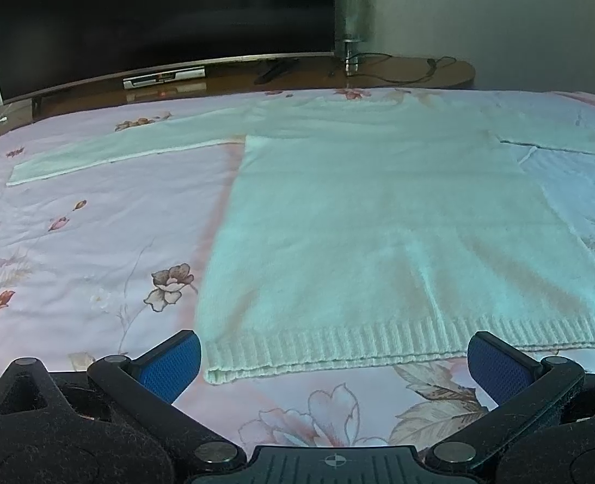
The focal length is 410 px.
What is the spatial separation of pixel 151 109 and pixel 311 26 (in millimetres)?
599

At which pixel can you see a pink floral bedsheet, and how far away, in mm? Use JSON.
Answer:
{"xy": [36, 273], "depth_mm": 343}

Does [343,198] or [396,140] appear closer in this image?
[343,198]

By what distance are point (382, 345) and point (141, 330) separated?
17.8 centimetres

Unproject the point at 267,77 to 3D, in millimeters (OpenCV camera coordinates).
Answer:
(-93, -463, 1090)

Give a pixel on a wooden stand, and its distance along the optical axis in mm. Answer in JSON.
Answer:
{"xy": [390, 70], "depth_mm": 1166}

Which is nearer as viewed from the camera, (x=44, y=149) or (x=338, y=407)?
(x=338, y=407)

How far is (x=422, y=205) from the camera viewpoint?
0.404m

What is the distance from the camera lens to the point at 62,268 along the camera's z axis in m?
0.348

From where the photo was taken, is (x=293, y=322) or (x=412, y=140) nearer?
(x=293, y=322)

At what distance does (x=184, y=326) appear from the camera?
29.3 cm

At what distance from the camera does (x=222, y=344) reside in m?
0.272

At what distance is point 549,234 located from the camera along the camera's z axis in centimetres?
35.5

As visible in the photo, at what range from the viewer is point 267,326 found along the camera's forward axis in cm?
28.4

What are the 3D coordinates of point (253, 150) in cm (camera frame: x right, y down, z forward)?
(-5.9, -11.9, 52.3)

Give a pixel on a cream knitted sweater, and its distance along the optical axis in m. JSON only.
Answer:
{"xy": [390, 235], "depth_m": 0.365}

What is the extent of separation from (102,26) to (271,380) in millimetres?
1225

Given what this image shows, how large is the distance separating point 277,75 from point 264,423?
1.072 meters

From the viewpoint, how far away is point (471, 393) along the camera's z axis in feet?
0.758

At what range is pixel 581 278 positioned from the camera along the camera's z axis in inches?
11.78

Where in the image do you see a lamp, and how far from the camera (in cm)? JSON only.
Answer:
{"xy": [351, 18], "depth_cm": 115.2}
